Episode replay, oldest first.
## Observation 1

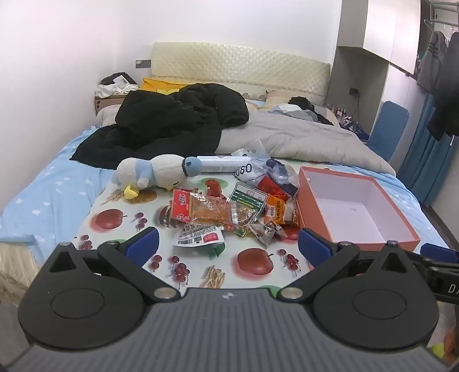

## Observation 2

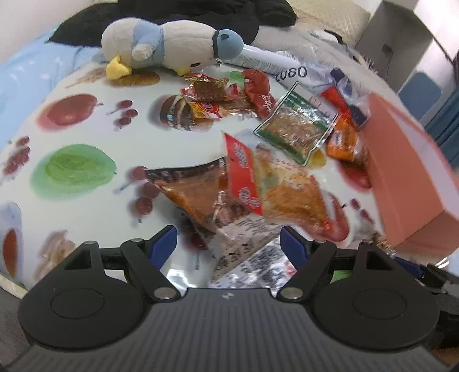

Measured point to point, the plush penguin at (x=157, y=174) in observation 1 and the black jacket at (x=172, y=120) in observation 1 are 29.6 cm apart.
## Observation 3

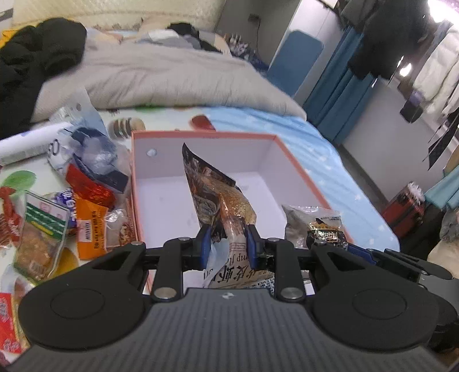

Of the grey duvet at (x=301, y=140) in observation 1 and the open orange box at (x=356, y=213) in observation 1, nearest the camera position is the open orange box.
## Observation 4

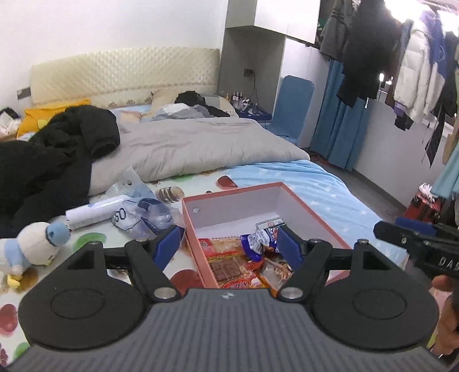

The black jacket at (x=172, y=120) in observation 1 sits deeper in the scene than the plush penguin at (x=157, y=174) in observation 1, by 19.9 cm.
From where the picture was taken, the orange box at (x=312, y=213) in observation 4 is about 51.3 cm away.
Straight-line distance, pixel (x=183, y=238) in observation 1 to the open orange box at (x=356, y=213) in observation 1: 57.4 cm.
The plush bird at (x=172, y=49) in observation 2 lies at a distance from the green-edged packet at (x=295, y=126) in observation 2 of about 24.7 cm.
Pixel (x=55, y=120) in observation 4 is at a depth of 64.6 cm.
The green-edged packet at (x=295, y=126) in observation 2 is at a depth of 33.2 cm.
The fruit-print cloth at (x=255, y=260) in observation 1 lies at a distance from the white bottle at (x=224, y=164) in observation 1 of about 38.2 cm.
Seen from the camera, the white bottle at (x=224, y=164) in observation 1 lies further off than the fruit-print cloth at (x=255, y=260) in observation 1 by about 28.6 cm.
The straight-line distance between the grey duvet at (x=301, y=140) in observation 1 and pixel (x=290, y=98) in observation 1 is 96.6 cm.
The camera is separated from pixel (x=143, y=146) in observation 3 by 35.3 cm.
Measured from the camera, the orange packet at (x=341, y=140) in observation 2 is 36.1 cm away.
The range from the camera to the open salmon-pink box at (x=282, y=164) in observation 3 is 44.4 cm.
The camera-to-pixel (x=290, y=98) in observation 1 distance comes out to 175.9 cm.
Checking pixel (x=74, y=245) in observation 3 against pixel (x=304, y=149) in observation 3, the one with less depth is pixel (x=74, y=245) in observation 3.
